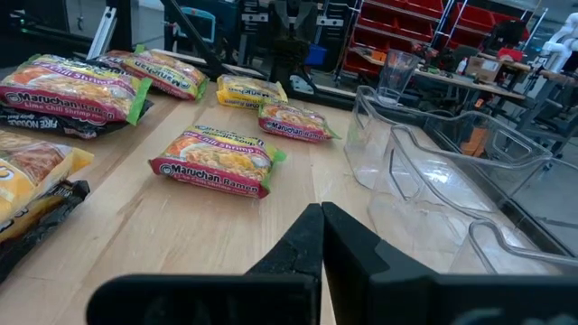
<question>Fingertips to the yellow packet located at (x=39, y=162), what's the distance?</question>
<answer>8.6 inches</answer>
